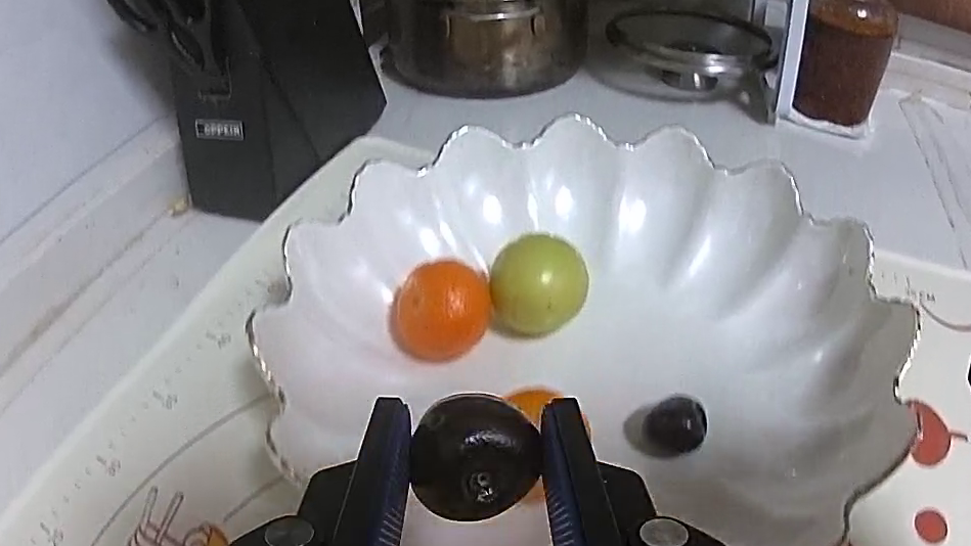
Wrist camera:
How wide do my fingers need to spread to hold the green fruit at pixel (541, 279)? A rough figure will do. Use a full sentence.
To grasp the green fruit at pixel (541, 279), the gripper must open about 5 centimetres.
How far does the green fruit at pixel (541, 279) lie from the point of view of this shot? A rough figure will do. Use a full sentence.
From the lens, the green fruit at pixel (541, 279) is about 29 centimetres away.
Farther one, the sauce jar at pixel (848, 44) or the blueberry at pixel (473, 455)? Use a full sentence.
Between the sauce jar at pixel (848, 44) and the blueberry at pixel (473, 455), the one lying at greater depth is the sauce jar.
